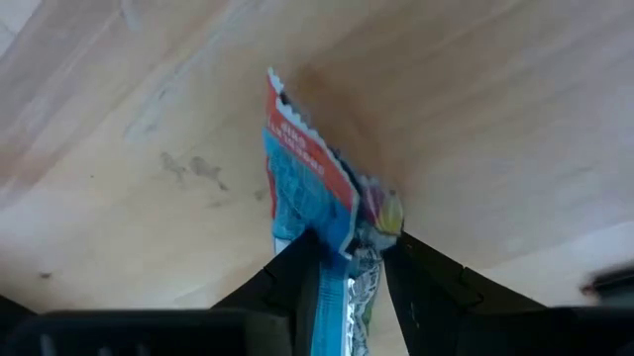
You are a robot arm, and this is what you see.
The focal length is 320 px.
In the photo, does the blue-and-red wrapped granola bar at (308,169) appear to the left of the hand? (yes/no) Yes
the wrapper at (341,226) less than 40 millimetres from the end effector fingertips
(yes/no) Yes
